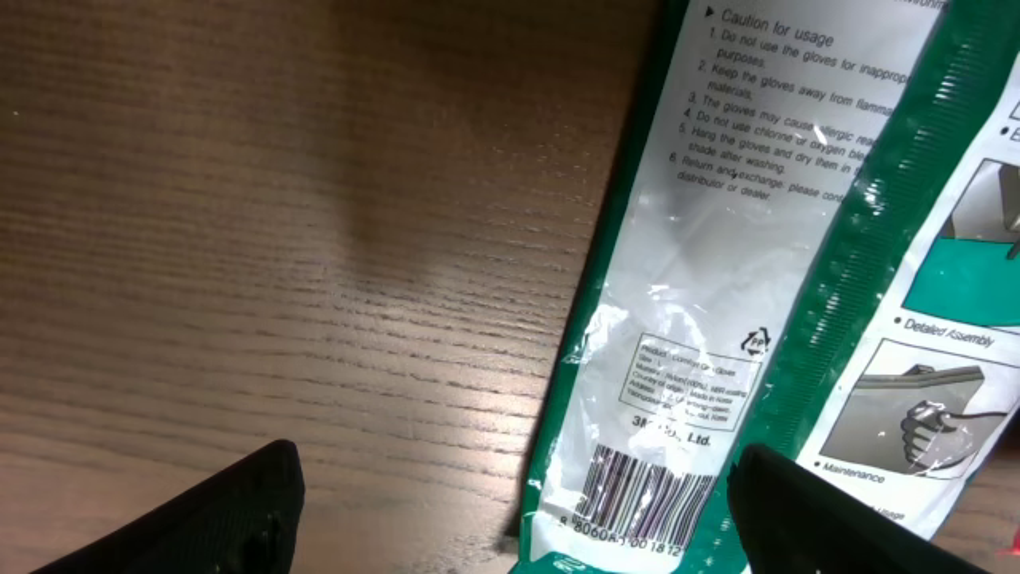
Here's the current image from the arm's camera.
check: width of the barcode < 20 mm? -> nope
